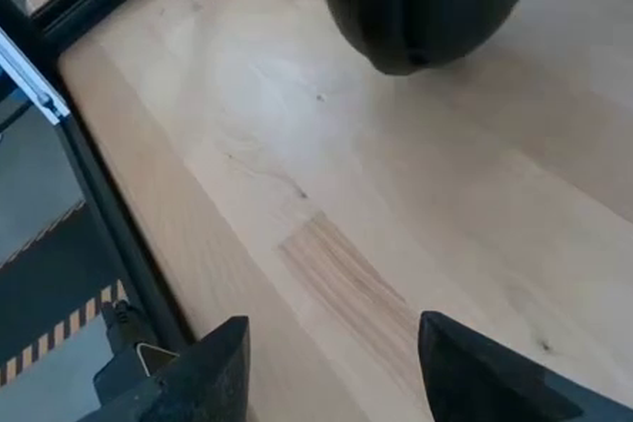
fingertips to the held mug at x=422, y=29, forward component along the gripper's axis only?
14.1 centimeters.
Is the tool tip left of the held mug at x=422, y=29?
Yes.
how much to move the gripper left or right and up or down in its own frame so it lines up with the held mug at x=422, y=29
4.8 centimeters right / 8.0 centimeters up.
